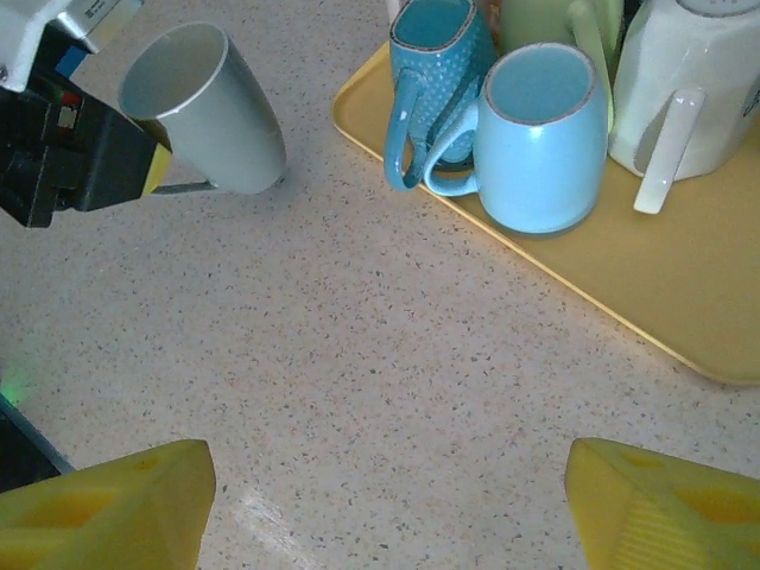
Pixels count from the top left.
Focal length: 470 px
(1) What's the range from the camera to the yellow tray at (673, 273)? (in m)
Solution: ~0.287m.
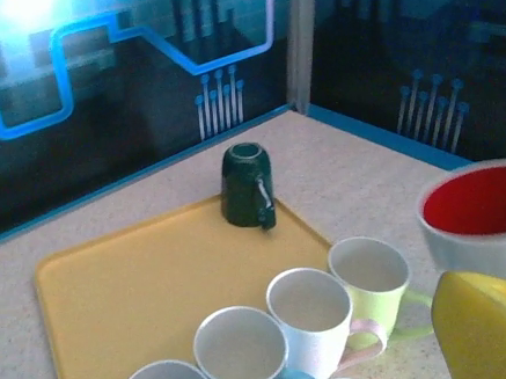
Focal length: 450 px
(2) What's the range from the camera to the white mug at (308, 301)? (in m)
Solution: ~0.477m.
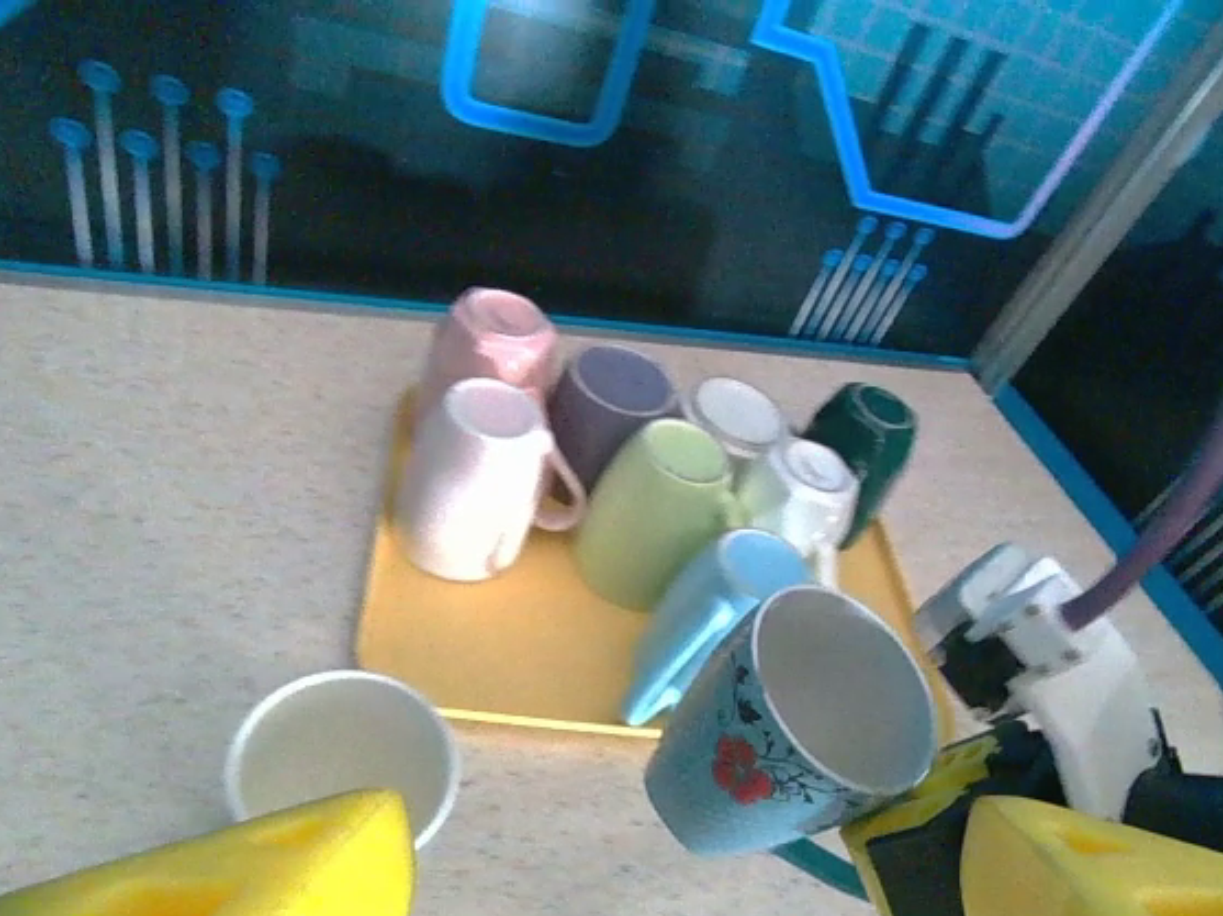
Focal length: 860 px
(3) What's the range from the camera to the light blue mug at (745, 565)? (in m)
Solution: ~0.455m.
